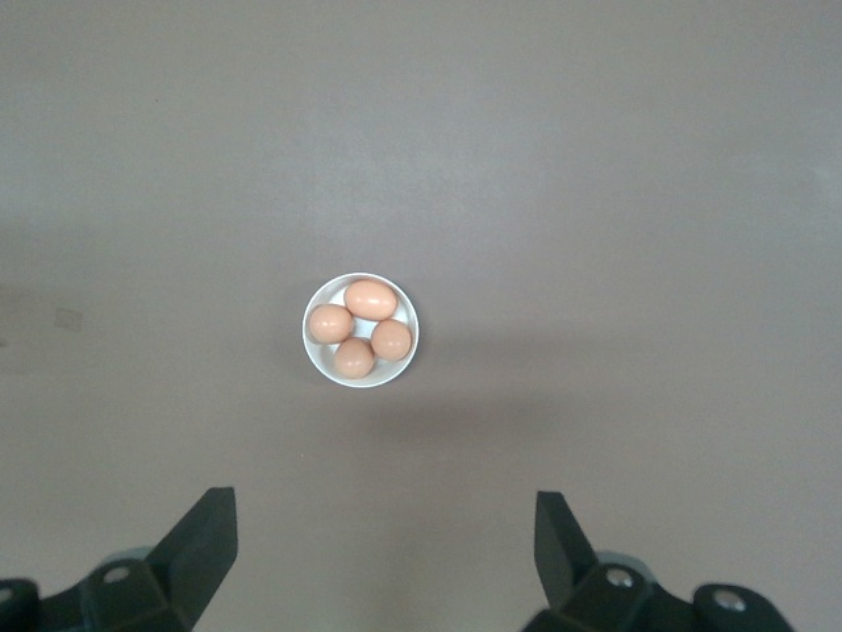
from the fingertips, is the bowl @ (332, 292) under 700mm away
Write 1 for yes and 0 for no.
1
Along the tool's pointing axis, how far past the tip is the smooth tan-brown egg @ (355, 356)?
The smooth tan-brown egg @ (355, 356) is 362mm ahead.
Which way is the smooth tan-brown egg @ (355, 356), left or right of the gripper jaws?
Hmm, left.
